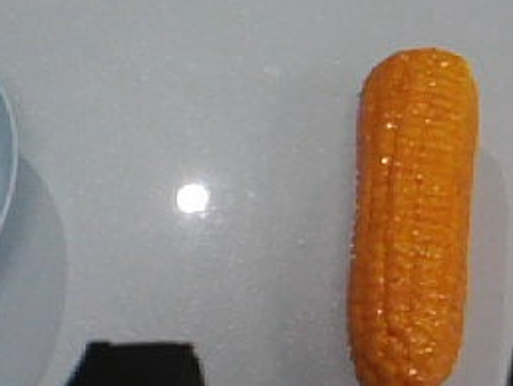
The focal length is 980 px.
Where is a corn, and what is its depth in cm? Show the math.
Location: (416, 118)
Edge pixels: (355, 231), (468, 239)
Size in the image = √((468 - 355)² + (239 - 231)²) = 113 px
True size ≈ 3.8 cm
Depth = focal length · true size / size in the image = 980 · 3.8 / 113 = 33.0 cm
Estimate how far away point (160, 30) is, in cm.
42.8
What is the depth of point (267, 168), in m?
0.39
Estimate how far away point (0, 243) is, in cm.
37.4
